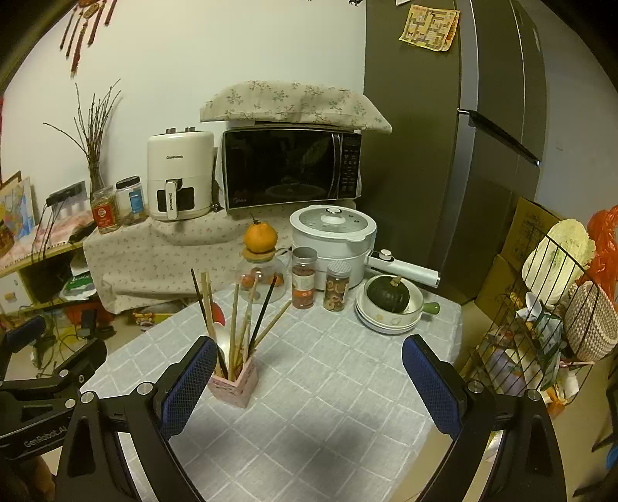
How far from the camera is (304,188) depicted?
736 mm

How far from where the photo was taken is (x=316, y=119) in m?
0.609

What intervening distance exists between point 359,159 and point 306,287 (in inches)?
19.44

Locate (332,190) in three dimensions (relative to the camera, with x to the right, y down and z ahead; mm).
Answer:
(76, -274, 776)

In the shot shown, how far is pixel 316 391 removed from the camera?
40.8 centimetres

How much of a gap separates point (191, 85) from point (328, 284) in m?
0.932

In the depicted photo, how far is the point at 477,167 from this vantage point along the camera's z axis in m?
0.541

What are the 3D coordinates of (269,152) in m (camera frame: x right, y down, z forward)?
(-0.119, -0.349, 0.631)

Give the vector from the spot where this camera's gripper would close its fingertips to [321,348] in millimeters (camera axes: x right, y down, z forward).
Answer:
(23, 130, 369)

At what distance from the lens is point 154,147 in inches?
21.58

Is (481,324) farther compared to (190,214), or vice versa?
(481,324)

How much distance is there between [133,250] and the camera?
645 mm

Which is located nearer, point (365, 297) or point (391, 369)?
point (391, 369)

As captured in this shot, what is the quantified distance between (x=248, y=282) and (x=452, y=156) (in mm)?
709

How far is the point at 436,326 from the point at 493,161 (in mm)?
588

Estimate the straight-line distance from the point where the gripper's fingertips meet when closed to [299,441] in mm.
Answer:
311

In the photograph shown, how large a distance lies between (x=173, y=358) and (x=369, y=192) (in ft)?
3.226

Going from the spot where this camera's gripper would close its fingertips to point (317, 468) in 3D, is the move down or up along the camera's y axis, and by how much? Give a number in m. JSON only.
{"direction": "down", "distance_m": 0.274}

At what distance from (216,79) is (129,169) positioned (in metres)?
0.516

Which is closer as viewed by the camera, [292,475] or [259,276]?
[292,475]

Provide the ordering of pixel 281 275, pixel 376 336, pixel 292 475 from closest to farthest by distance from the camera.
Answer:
pixel 292 475 < pixel 376 336 < pixel 281 275

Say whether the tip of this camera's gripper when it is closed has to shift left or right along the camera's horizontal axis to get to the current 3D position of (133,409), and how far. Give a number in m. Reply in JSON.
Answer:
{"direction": "left", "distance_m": 0.060}

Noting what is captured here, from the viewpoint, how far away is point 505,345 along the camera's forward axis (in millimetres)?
397

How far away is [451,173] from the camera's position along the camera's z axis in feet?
1.964

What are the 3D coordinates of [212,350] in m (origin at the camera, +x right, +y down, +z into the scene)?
(-0.047, 0.038, 0.103)

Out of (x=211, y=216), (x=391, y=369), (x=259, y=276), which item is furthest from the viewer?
(x=211, y=216)

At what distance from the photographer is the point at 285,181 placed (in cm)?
69.9
